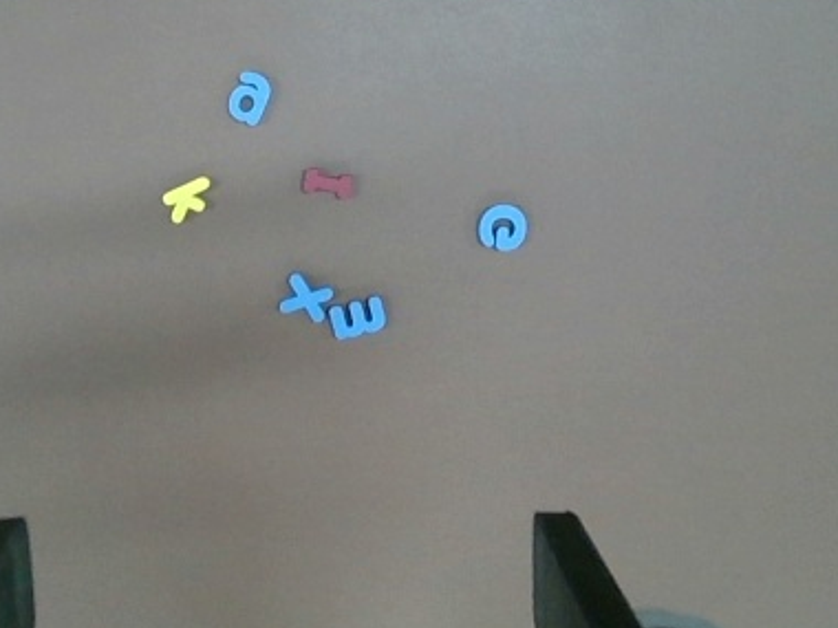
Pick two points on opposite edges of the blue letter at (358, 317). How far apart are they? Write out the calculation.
Physical span ~ 3.8 cm
Edges: (331, 325), (384, 311)
Apparent span = sqrt((384 - 331)**2 + (325 - 311)**2) = 55 px
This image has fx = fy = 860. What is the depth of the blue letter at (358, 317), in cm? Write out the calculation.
Depth = focal length * physical span / apparent span = 860 * 3.8 / 55 = 59.4 cm
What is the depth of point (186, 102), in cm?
57.2
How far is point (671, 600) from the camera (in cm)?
62.4
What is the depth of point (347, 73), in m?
0.57
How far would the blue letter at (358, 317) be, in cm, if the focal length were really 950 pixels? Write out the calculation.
Depth = focal length * physical span / apparent span = 950 * 3.8 / 55 = 65.6 cm
